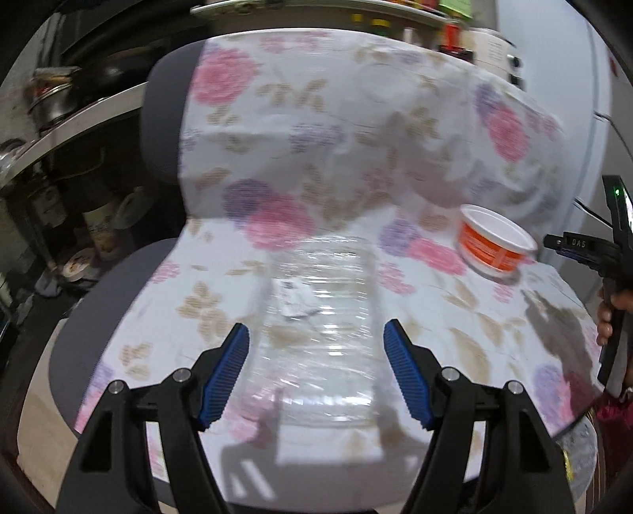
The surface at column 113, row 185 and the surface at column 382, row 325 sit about 114 cm from each other.
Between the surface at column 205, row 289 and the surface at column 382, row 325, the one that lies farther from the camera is the surface at column 205, row 289.
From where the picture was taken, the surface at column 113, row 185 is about 73 cm away.
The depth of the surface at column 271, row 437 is 14 cm.
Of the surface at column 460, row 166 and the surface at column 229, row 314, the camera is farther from the surface at column 460, row 166.
